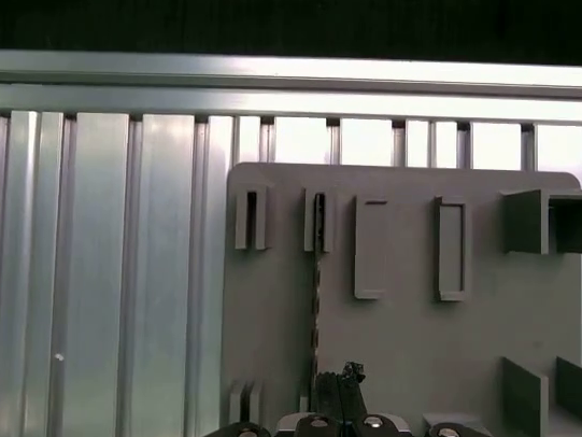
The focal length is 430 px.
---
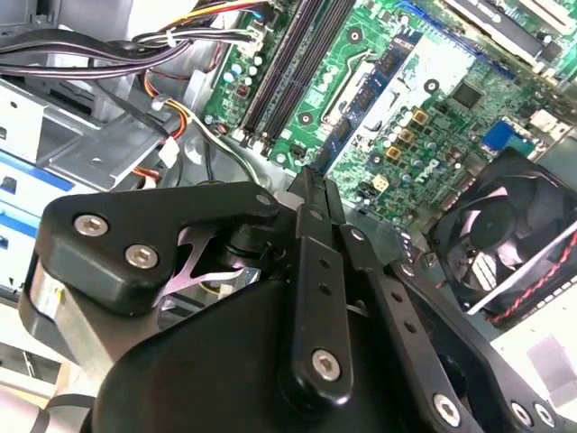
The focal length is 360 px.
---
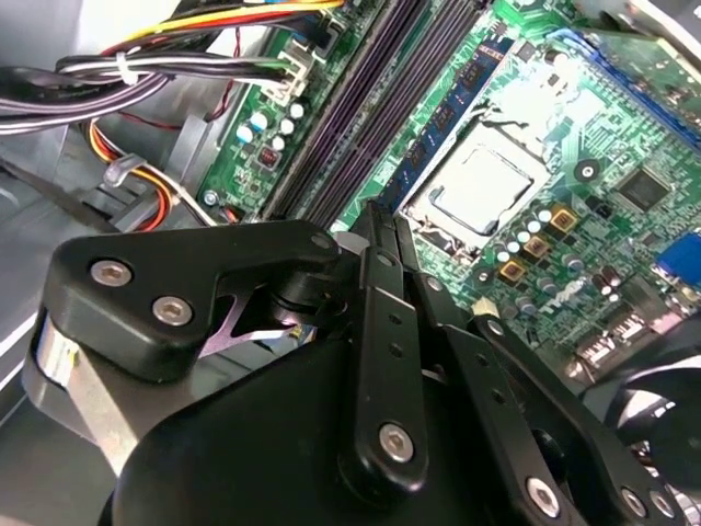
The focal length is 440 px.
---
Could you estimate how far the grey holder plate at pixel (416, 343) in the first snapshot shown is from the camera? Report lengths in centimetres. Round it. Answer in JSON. {"answer_cm": 24}
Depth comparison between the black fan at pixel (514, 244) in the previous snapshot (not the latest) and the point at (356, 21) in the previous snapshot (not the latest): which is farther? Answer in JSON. {"answer": "point at (356, 21) in the previous snapshot (not the latest)"}
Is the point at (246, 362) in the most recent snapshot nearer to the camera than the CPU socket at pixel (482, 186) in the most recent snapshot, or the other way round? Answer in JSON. {"answer": "CPU socket at pixel (482, 186) in the most recent snapshot"}
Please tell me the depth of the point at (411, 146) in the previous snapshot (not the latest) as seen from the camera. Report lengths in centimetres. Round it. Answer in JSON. {"answer_cm": 32}
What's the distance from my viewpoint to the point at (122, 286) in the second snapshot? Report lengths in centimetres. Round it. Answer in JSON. {"answer_cm": 7}
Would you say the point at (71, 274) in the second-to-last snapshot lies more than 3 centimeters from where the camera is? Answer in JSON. {"answer": true}
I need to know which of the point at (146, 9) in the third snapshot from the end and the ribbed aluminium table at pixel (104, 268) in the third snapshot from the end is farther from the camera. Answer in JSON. {"answer": "point at (146, 9) in the third snapshot from the end"}
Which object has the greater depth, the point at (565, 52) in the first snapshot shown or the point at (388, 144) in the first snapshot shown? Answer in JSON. {"answer": "point at (565, 52) in the first snapshot shown"}
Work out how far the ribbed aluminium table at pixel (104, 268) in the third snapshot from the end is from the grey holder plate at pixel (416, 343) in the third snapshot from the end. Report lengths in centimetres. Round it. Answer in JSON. {"answer_cm": 19}
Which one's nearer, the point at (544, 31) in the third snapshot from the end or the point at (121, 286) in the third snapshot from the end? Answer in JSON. {"answer": "point at (121, 286) in the third snapshot from the end"}
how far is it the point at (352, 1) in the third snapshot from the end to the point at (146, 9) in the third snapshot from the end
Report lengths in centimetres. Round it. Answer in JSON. {"answer_cm": 52}
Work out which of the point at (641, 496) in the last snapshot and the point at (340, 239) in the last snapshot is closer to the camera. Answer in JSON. {"answer": "point at (641, 496) in the last snapshot"}
